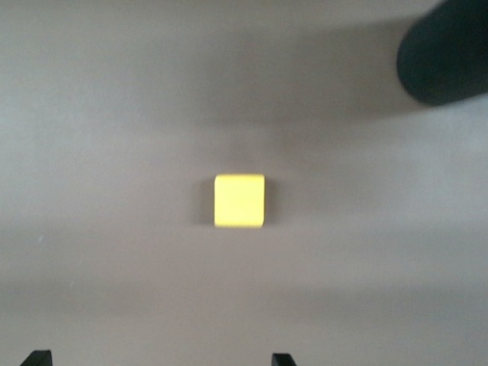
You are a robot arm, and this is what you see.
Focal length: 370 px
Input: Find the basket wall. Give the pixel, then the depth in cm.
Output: I can't tell, because I don't see any basket wall.
Input: what's the in-plane offset to the black cylinder at (452, 52) from the tool tip's line
Round it.
Output: Right by 21 centimeters and up by 18 centimeters.
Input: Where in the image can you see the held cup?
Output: This photo doesn't show any held cup.
